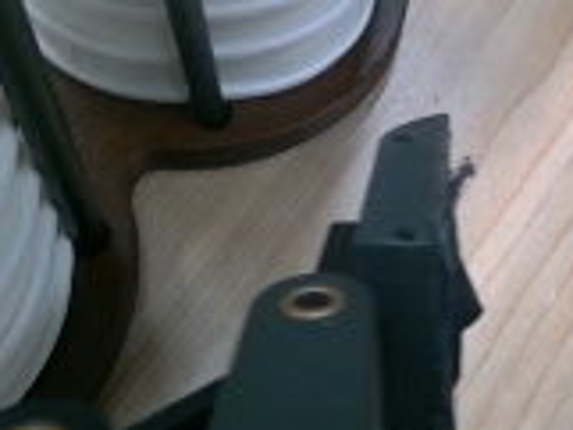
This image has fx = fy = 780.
The spot at (108, 15) has a depth from the camera of 157 millimetres.
Of the spot at (553, 26) and the spot at (137, 243), the one farther from the camera is the spot at (553, 26).
In this image, the depth of the spot at (190, 321) is roughly 175 millimetres.
